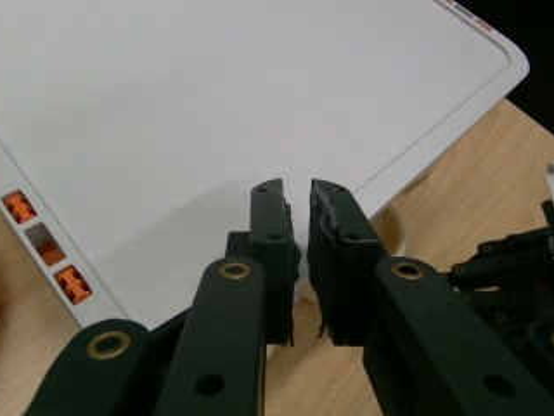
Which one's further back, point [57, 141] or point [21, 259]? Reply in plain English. Of the pair point [57, 141] and point [21, 259], the one farther out is point [21, 259].
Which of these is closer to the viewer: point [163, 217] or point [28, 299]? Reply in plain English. The nearer to the camera, of point [163, 217] and point [28, 299], is point [163, 217].
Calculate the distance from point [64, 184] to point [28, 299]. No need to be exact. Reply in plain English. The vector from point [64, 184] to point [28, 299] has a length of 18 cm.
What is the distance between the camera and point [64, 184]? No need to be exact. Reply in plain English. Judging by eye, point [64, 184] is 10 cm from the camera.
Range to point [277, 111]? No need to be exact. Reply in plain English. Measured from the camera, point [277, 111] is 14 cm away.
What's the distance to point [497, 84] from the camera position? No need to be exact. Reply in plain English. Point [497, 84] lies at roughly 18 cm from the camera.
